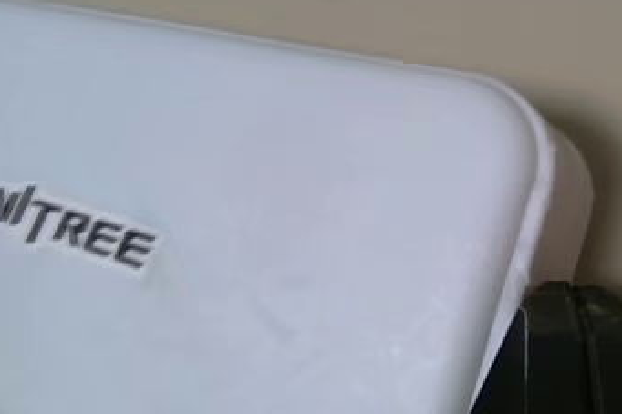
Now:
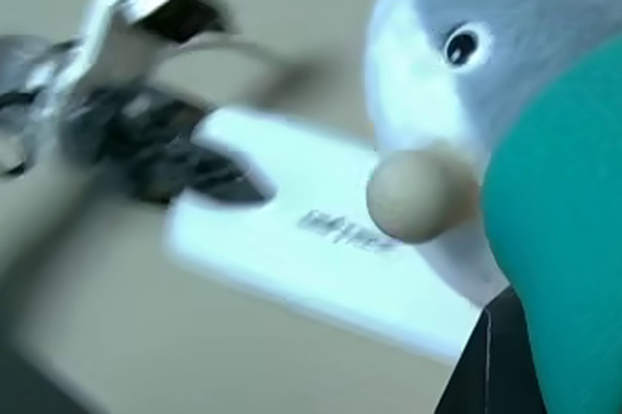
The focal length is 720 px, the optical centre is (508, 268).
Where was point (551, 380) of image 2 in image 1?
moved
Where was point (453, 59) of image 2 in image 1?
out of view
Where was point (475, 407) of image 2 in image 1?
on the gripper
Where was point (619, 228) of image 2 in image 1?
out of view
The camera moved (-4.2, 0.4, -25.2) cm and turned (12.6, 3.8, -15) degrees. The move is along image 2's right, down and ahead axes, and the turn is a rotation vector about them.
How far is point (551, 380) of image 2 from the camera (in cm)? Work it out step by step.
Same point in image 1: it moved, so can't triangulate
Depth ≈ 8.7 cm
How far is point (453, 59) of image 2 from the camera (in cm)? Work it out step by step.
Same point in image 1: out of view, so can't triangulate
Depth ≈ 13.3 cm
